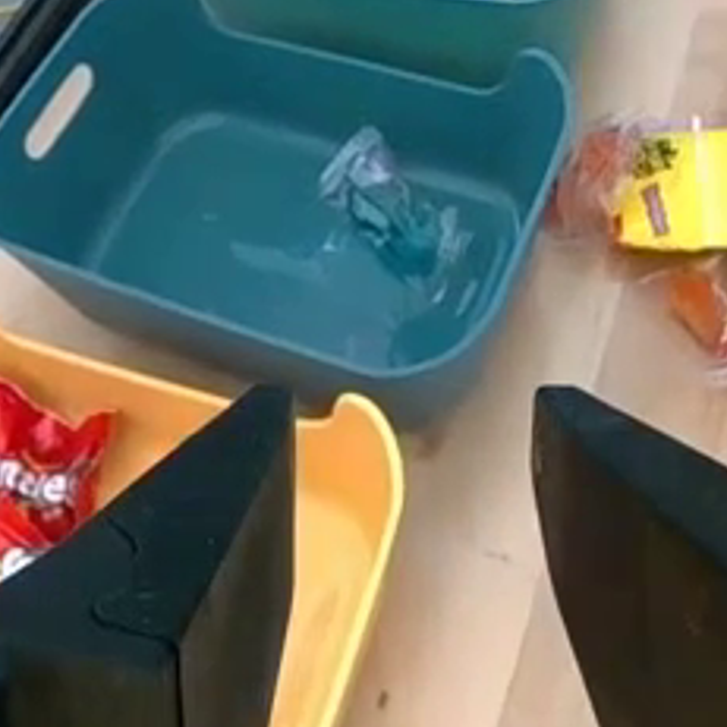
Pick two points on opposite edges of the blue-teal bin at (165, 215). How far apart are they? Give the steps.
Actual size ≈ 21.1 cm
Edges: (10, 110), (526, 253)
Size in the image = √((526 - 10)² + (253 - 110)²) = 535 px
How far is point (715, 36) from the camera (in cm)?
46.3
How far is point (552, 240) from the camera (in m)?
0.417
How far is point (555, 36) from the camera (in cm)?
40.7
